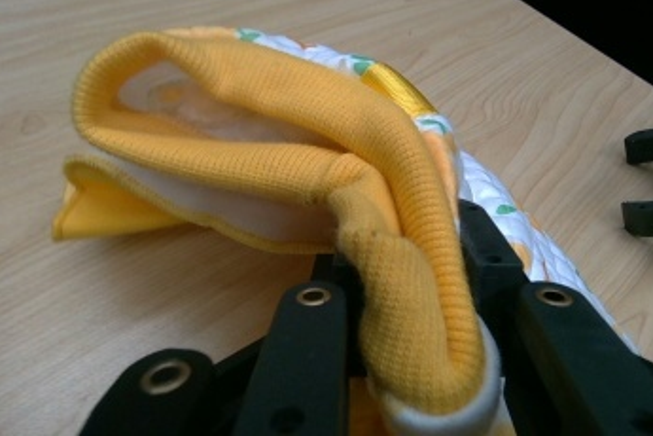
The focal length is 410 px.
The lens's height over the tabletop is 18.2 cm.
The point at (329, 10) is 0.0 cm above the tabletop.
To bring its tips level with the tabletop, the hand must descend 8.9 cm.
